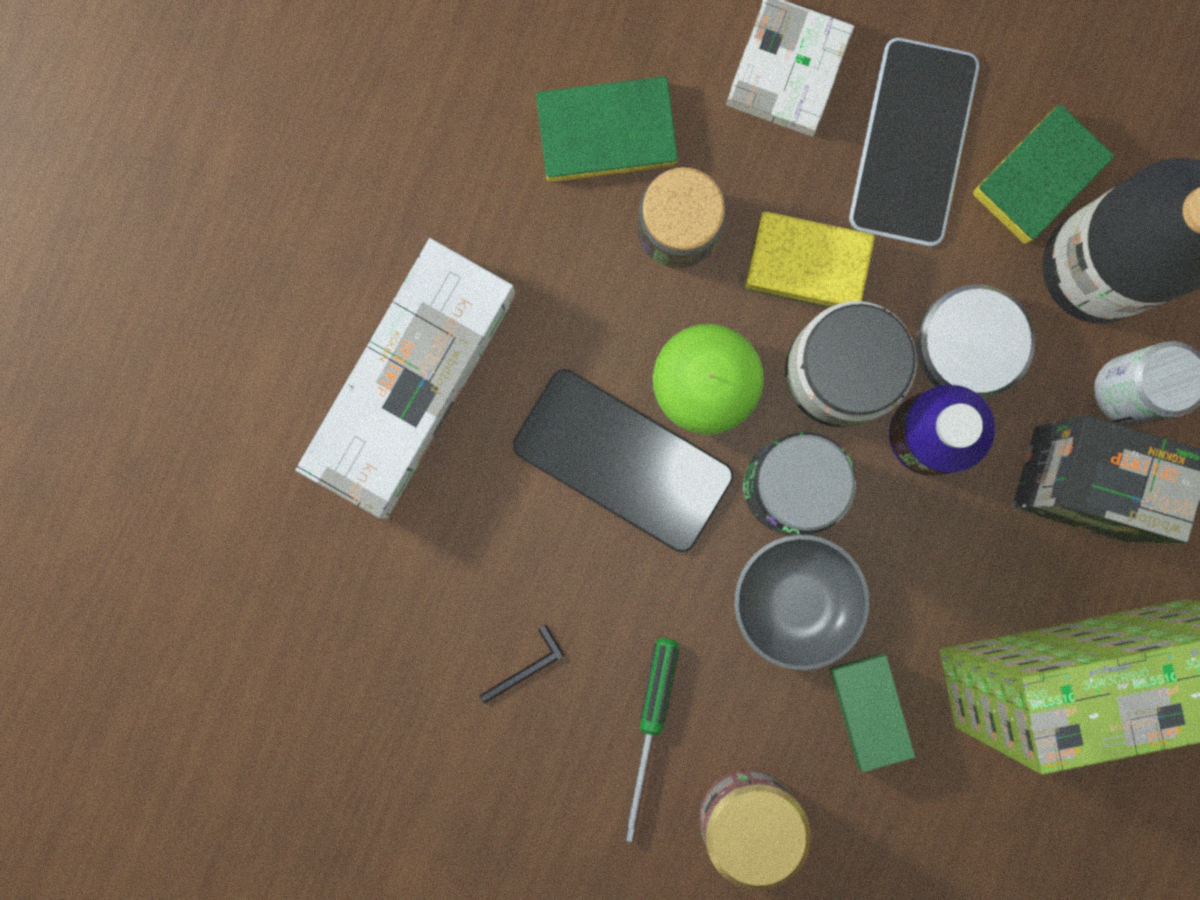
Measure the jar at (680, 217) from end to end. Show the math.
True size ≈ 6.1 cm
Edges: (639, 207), (722, 228)
Size in pixels = √((722 - 639)² + (228 - 207)²) = 86 px
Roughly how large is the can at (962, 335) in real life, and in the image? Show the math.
True size ≈ 8.7 cm
Edges: (920, 325), (1033, 354)
Size in pixels = √((1033 - 920)² + (354 - 325)²) = 117 px
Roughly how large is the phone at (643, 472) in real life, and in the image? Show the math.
True size ≈ 15.8 cm
Edges: (533, 407), (712, 514)
Size in pixels = √((712 - 533)² + (514 - 407)²) = 209 px
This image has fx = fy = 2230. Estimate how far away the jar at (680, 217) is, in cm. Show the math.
Distance = focal length × true size / size in pixels = 2230 × 6.1 / 86 = 158.2 cm
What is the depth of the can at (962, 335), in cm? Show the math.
Distance = focal length × true size / size in pixels = 2230 × 8.7 / 117 = 165.8 cm
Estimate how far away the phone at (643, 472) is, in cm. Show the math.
Distance = focal length × true size / size in pixels = 2230 × 15.8 / 209 = 168.6 cm
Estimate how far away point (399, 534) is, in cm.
168.6
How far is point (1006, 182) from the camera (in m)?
1.664
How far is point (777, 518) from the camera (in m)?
1.556
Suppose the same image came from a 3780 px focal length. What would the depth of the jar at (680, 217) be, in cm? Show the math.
Distance = focal length × true size / size in pixels = 3780 × 6.1 / 86 = 268.1 cm
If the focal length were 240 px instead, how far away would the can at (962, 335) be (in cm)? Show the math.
Distance = focal length × true size / size in pixels = 240 × 8.7 / 117 = 17.8 cm
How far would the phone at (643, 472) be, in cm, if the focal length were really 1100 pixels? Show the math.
Distance = focal length × true size / size in pixels = 1100 × 15.8 / 209 = 83.2 cm
